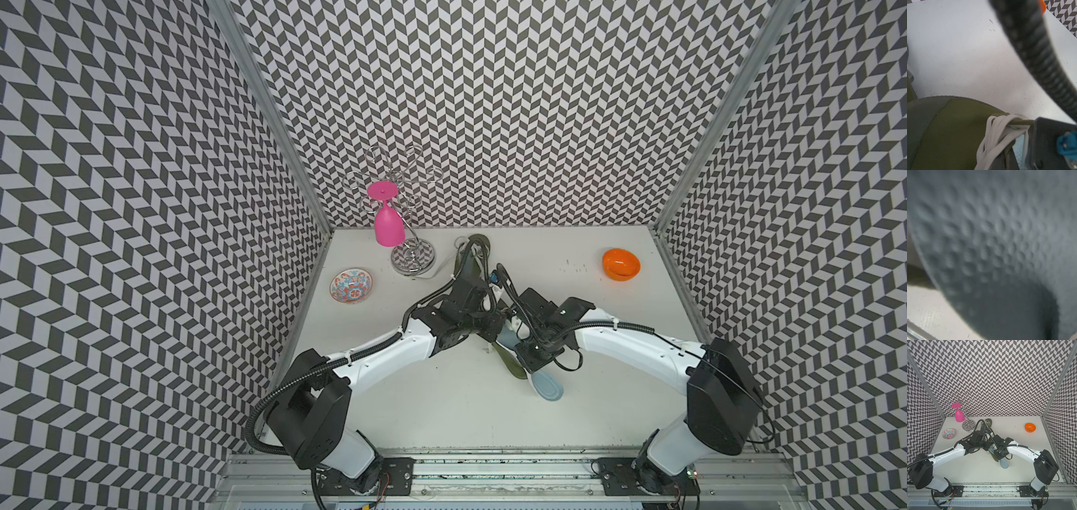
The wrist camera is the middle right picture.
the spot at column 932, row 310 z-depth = 23 centimetres
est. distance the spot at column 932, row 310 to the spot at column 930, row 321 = 2 centimetres
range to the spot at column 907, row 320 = 26 centimetres
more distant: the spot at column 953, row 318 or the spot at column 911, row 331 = the spot at column 911, row 331
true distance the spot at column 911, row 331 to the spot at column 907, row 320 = 2 centimetres
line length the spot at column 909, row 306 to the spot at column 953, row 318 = 7 centimetres
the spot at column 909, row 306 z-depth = 25 centimetres
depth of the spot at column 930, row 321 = 24 centimetres
